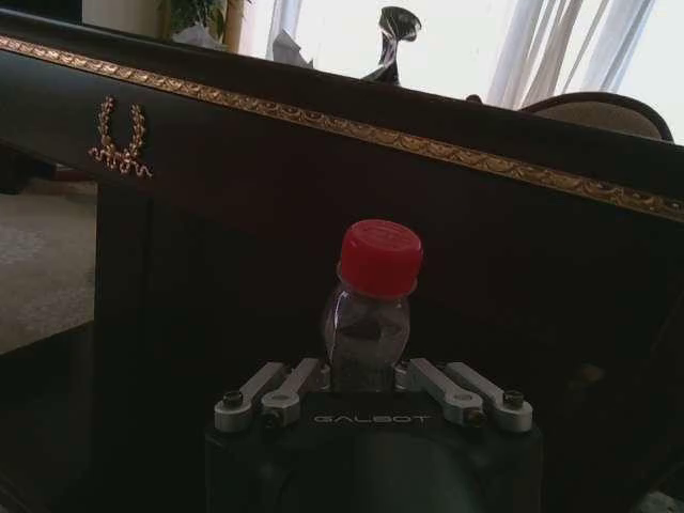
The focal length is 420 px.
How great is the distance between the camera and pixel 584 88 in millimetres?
1929

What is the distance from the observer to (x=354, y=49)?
7.652ft

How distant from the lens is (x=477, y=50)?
2.055m

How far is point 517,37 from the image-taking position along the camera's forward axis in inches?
78.34

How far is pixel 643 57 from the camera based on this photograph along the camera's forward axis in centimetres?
180.0

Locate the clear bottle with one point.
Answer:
(369, 309)

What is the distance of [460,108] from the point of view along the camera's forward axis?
0.299m

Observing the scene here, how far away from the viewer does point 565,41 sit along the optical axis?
6.260 feet

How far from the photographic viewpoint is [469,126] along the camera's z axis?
11.88 inches

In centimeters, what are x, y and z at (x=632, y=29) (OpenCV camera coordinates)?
(128.2, -100.1, 180.7)
